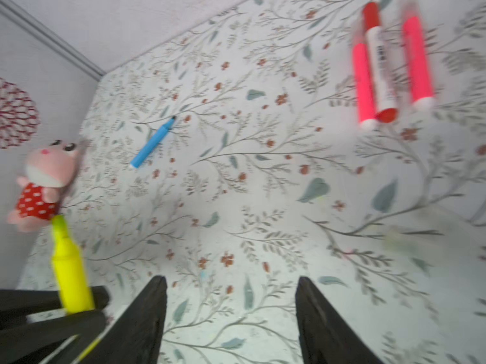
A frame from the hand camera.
Checking alignment with the pink pen @ (366, 111): does the arm go left or right?
Right
Along the gripper's forward direction, how far do the fingertips have left to the pink pen @ (366, 111)?
0.147 m
